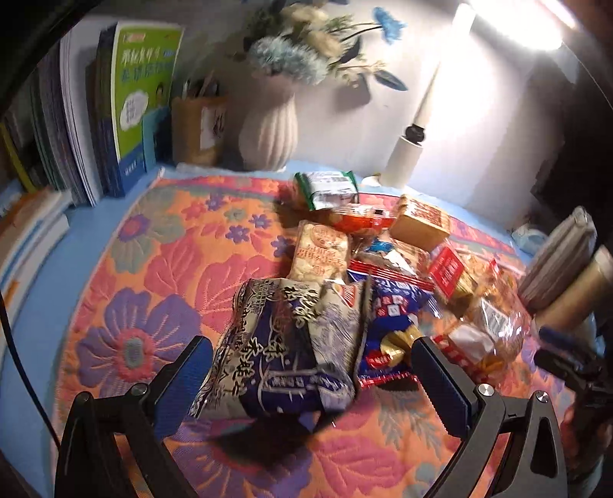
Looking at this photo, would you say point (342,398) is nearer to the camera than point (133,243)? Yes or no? yes
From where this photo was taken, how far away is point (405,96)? 0.318 m
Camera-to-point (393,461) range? 0.123 m
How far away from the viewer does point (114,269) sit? 0.166 m
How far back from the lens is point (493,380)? 0.160 m
